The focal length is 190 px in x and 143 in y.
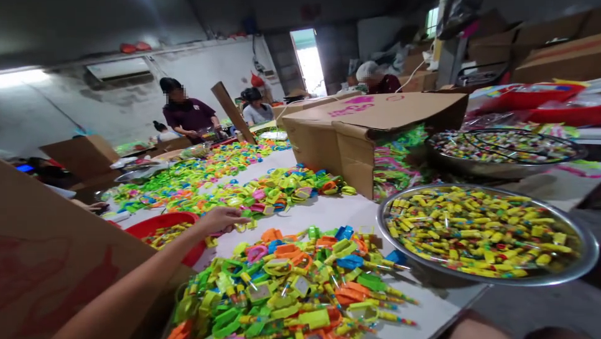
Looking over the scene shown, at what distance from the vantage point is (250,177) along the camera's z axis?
114.8cm

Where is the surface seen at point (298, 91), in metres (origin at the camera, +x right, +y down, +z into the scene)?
(-0.045, -2.246, 4.701)

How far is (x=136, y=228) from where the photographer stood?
2.348 ft

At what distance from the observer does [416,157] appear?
2.482ft

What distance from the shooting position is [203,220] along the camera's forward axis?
0.43 metres

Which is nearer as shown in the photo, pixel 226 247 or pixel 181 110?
pixel 226 247

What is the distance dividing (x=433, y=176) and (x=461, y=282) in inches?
17.18

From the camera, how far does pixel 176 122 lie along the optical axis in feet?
7.01

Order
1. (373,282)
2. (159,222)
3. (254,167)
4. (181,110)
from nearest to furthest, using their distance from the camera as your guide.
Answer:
1. (373,282)
2. (159,222)
3. (254,167)
4. (181,110)

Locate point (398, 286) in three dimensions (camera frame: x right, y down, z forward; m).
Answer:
(0.205, 0.322, 0.359)

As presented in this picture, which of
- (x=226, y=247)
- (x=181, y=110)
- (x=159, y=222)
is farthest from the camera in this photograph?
(x=181, y=110)

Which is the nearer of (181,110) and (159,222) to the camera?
(159,222)

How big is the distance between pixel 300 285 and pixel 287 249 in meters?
0.10

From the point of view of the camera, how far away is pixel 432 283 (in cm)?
34.8

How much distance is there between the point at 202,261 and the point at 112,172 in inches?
88.08

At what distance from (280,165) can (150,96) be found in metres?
3.89

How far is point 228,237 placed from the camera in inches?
25.60

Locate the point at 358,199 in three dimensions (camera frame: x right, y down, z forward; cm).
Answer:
(21.2, 14.7, 69.1)

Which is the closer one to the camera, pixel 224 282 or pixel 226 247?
pixel 224 282

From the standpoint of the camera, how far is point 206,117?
2.21m

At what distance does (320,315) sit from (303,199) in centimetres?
48.7

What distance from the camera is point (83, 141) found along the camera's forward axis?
1.98 metres

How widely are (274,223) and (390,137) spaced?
660 millimetres
